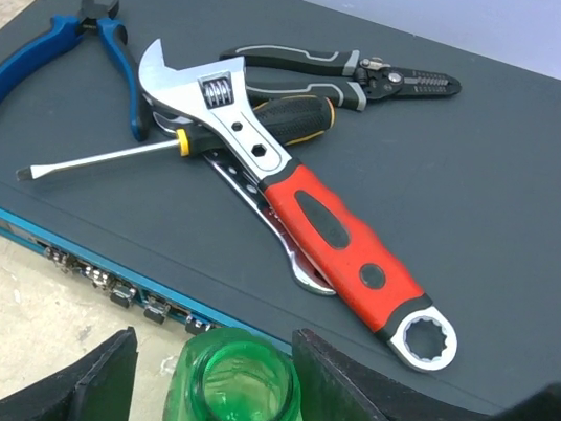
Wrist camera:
For the green bottle at (231, 410) to get to the screwdriver at (116, 157), it must be dragged across the image to the left.
With the red-handled wrench at (324, 228) and the dark flat box at (451, 185) compared, the object at the greater distance from the fingertips is the dark flat box.
The answer for where the red-handled wrench at (324, 228) is vertically in the image relative to the green bottle at (231, 410) is up.
Pushing the green bottle at (231, 410) to the dark flat box at (451, 185) moves it, in depth from the camera, farther
Vertical direction in the photo, the screwdriver at (116, 157) to the green bottle at (231, 410): down.
Relative to the screwdriver at (116, 157), the green bottle at (231, 410) in camera depth is closer.
